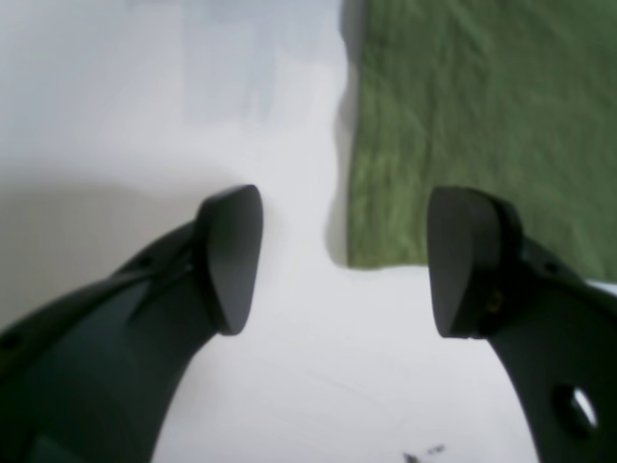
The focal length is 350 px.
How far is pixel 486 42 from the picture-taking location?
18.2 centimetres

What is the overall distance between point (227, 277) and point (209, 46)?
13.1 centimetres

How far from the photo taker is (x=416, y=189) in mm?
163

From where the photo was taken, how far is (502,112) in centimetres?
17.4

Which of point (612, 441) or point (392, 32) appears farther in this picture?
point (392, 32)

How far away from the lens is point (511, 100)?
0.577ft

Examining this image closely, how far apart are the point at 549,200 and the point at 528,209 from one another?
13 millimetres

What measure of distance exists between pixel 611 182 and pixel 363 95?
14.2 centimetres

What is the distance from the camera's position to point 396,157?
0.166m

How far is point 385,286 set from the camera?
0.157 metres

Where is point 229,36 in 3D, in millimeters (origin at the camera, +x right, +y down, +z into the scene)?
(-38, -95, 177)

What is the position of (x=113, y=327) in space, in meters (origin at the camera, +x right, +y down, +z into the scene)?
(-0.035, 0.017, 0.067)

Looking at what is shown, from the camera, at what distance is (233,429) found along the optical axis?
0.479 ft

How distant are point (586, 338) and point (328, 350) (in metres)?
0.108

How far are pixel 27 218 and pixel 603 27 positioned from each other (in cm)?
31.6

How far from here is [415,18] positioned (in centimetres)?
18.2

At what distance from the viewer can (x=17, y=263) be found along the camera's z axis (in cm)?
15.4

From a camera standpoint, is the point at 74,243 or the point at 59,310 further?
the point at 74,243

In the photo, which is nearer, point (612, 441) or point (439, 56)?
point (612, 441)

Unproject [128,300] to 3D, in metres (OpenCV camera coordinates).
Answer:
(-0.033, 0.013, 0.070)

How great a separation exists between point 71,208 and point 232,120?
0.077 meters
